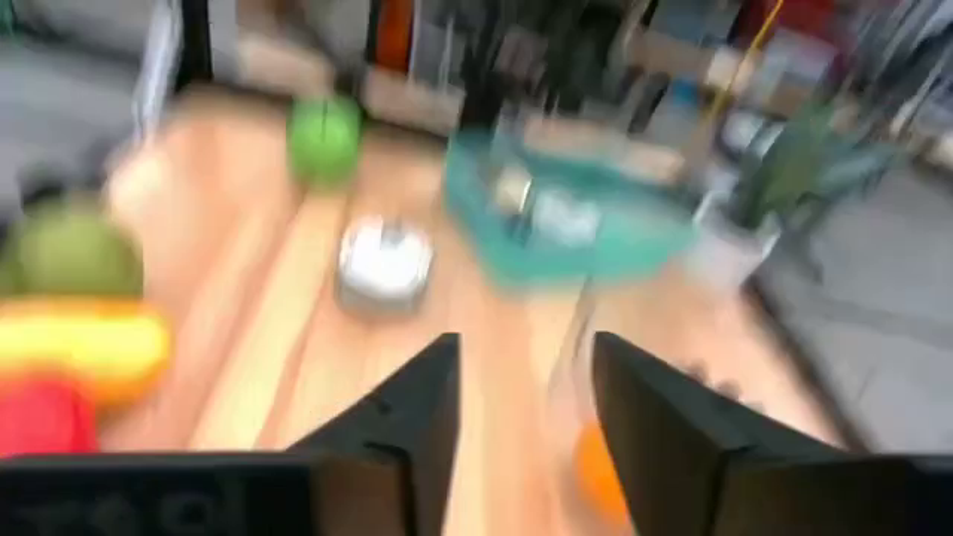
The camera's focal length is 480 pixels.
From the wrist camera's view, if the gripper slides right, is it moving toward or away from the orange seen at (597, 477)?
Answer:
toward
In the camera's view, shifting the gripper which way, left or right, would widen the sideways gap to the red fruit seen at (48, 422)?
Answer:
right
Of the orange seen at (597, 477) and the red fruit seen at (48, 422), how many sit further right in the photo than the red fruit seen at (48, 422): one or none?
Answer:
one
